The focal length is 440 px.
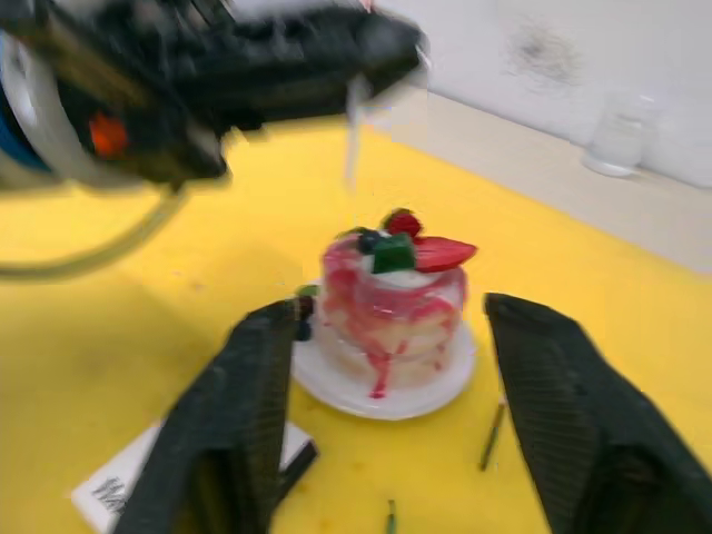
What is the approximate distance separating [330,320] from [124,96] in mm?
150

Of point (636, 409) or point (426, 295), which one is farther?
point (426, 295)

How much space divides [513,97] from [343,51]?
70.1cm

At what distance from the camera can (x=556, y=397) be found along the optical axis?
67 millimetres

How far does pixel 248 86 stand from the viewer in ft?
0.37

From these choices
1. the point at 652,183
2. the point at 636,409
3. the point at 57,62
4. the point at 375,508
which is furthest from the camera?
the point at 652,183

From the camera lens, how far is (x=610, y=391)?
6.3cm

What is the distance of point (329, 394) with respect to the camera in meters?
0.23

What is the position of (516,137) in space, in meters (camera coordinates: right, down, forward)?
(0.247, -0.198, 0.671)

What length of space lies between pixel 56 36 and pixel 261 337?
0.257 feet

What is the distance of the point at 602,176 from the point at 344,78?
0.59m

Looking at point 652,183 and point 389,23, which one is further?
point 652,183

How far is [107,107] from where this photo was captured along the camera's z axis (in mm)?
110

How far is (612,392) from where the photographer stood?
0.207 feet

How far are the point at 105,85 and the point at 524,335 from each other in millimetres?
111

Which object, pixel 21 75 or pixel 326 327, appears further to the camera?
pixel 326 327

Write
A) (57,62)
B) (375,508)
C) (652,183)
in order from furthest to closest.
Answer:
(652,183) → (375,508) → (57,62)

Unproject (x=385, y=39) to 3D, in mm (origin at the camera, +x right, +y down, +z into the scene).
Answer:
(7, -55, 106)

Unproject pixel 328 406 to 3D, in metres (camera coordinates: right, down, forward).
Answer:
(-0.016, 0.080, 0.247)

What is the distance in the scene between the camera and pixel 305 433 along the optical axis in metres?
0.22

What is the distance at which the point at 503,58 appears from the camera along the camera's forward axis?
0.70 meters

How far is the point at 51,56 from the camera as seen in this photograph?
0.317 feet

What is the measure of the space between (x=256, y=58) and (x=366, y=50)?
2.7 cm
